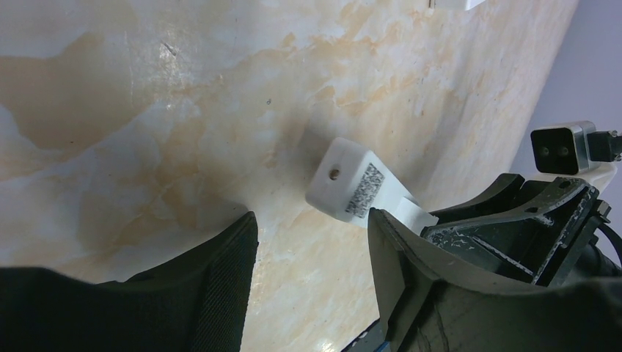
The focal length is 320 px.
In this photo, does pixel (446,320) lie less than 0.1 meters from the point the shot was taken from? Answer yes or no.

Yes

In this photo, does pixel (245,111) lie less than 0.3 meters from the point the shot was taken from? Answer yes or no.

Yes

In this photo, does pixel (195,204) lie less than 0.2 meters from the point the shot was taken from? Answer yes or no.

Yes

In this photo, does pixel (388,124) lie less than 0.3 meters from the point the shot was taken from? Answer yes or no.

Yes

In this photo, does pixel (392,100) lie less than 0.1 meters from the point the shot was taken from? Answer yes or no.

No

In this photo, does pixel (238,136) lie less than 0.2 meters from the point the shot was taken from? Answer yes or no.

Yes

